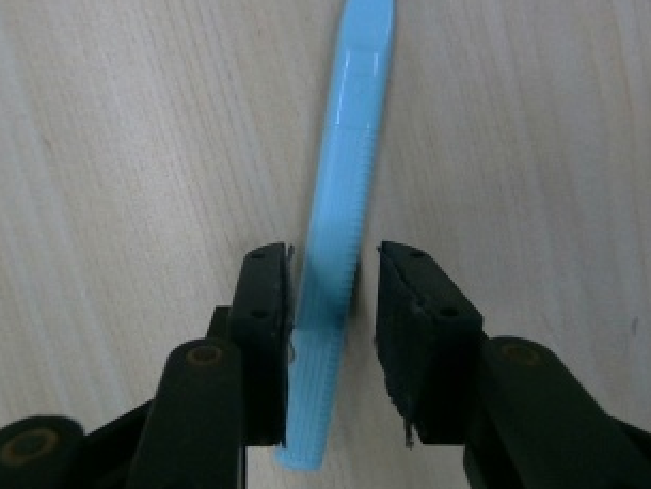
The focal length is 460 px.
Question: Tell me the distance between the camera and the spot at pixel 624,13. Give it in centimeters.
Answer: 11.6

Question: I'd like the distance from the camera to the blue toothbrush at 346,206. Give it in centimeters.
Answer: 9.7

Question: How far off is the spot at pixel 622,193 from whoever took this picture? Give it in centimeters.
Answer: 12.1

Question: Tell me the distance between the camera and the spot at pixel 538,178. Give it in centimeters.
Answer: 11.9

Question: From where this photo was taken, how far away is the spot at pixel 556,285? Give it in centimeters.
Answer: 12.3

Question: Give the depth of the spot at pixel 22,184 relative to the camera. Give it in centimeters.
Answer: 11.0

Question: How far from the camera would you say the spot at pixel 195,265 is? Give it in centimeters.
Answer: 11.5

